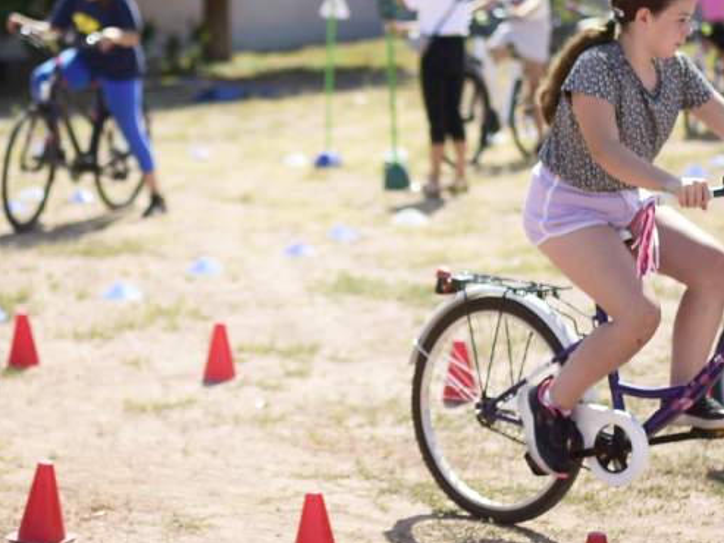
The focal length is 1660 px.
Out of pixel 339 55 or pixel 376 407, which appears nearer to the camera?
pixel 376 407

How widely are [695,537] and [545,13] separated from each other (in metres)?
10.0

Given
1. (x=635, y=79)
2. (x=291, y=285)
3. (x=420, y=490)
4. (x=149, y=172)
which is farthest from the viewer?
(x=149, y=172)

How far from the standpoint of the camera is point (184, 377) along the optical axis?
7812 mm

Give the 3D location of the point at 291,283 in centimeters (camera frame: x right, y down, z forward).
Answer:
(-42, 7, 988)

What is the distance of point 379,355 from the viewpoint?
8191 millimetres

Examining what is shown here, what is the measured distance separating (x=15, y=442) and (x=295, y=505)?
4.65ft

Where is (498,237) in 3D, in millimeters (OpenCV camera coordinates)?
(920, -233, 11281)

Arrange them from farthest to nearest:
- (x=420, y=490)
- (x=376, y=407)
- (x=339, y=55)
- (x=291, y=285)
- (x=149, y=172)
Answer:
(x=339, y=55) > (x=149, y=172) > (x=291, y=285) > (x=376, y=407) > (x=420, y=490)

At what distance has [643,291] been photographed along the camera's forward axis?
5.17 metres

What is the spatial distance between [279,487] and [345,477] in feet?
0.89

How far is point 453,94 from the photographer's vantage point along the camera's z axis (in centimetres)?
1279

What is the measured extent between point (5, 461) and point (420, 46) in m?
7.27

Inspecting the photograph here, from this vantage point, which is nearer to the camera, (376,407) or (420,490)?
(420,490)

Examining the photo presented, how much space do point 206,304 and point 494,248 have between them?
2295 millimetres

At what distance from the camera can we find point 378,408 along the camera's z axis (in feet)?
23.8

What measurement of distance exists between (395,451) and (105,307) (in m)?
3.10

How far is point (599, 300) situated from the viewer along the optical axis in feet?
17.1

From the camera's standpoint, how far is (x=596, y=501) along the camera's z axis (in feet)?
19.5

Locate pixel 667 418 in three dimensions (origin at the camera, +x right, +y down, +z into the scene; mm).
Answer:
(958, 464, 5266)

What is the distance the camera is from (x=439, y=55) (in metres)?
12.7

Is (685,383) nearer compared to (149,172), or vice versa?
(685,383)

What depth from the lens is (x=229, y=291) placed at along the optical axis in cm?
971
